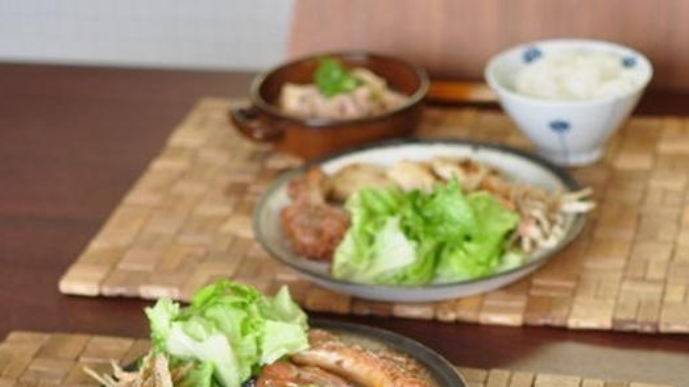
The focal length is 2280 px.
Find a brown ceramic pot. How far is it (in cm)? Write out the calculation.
Position in the image: (319, 128)
Edges: (232, 120), (424, 94)
Size in the image = sqrt((424 - 232)**2 + (120 - 94)**2) = 194 px
Actual size ~ 14.9 cm
Depth = focal length * actual size / size in the image = 2280 * 14.9 / 194 = 175.1 cm
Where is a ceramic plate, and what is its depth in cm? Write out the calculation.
Position in the image: (416, 152)
Edges: (258, 236), (577, 188)
Size in the image = sqrt((577 - 258)**2 + (236 - 188)**2) = 323 px
Actual size ~ 23.3 cm
Depth = focal length * actual size / size in the image = 2280 * 23.3 / 323 = 164.5 cm
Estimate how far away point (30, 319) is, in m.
1.547
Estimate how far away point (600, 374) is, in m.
1.425
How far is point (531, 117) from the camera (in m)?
1.688
